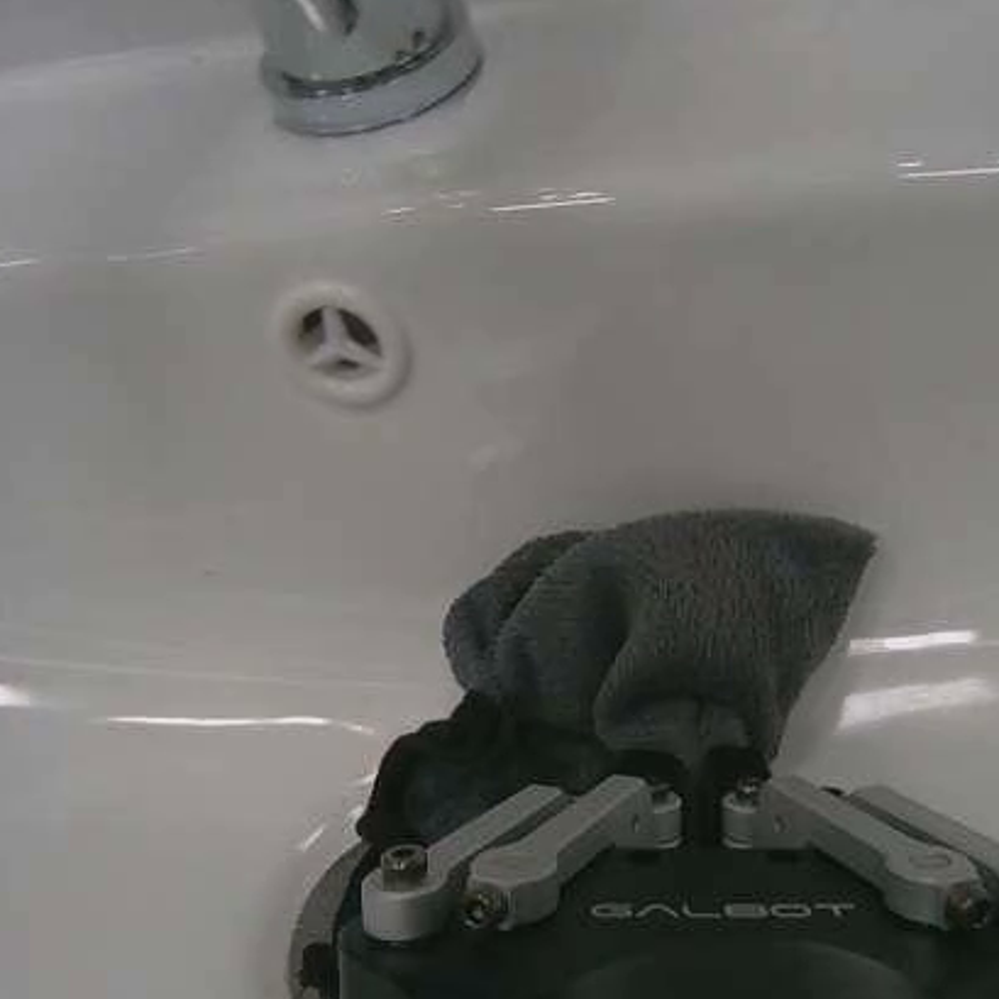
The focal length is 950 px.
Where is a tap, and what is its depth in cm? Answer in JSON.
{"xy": [370, 40], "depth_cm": 20.3}
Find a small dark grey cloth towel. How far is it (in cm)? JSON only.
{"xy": [672, 636], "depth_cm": 18.0}
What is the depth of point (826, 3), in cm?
21.2
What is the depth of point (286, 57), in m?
0.209
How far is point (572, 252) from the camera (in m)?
0.188
